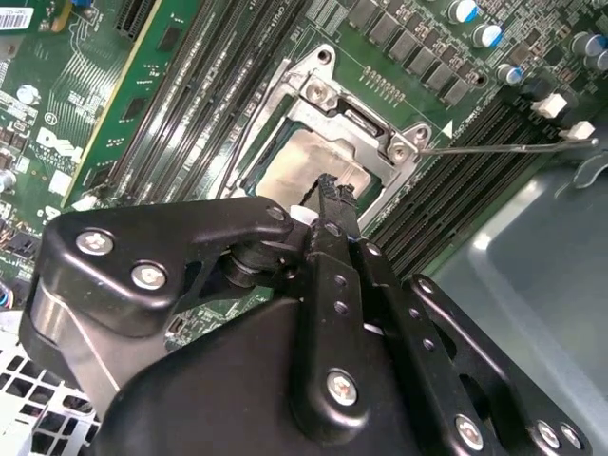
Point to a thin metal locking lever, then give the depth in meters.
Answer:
(504, 148), 0.172 meters

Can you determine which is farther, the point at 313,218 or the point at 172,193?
the point at 172,193

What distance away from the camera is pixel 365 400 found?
63 millimetres

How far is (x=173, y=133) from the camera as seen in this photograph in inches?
6.46

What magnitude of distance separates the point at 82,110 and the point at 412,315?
15.6 centimetres

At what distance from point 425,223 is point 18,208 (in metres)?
0.20

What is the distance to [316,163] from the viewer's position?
0.556 ft

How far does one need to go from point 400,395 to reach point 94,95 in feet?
0.53

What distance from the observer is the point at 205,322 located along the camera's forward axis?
0.22 meters

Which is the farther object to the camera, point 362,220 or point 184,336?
point 184,336

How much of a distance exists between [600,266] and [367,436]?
134mm

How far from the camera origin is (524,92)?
15.1 centimetres

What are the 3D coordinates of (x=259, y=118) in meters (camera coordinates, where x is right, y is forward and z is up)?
(-0.018, 0.164, 0.047)

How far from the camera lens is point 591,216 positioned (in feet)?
0.52

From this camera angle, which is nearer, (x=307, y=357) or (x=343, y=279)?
(x=307, y=357)

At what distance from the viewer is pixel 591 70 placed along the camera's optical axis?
0.531ft

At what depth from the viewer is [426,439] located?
0.215 ft

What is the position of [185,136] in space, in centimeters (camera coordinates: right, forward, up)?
(-5.1, 16.5, 4.0)
